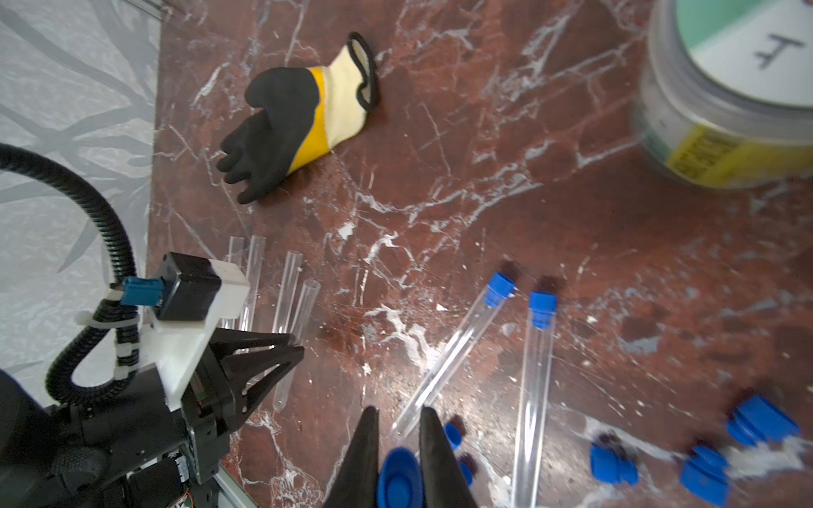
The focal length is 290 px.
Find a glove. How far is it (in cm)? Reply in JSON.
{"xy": [317, 103], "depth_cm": 28.4}
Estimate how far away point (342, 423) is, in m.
0.28
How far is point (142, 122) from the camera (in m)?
0.59
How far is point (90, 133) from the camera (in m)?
0.54
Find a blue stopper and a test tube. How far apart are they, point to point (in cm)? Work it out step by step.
Blue stopper: at (501, 284), depth ≈ 18.8 cm
Test tube: at (487, 305), depth ≈ 20.5 cm
Gap across the image ≈ 1.6 cm
Depth gap = 20.5 − 18.8 = 1.7 cm
Straight-line distance = √(gap across the image² + depth gap²) = √(1.6² + 1.7²) = 2.3 cm
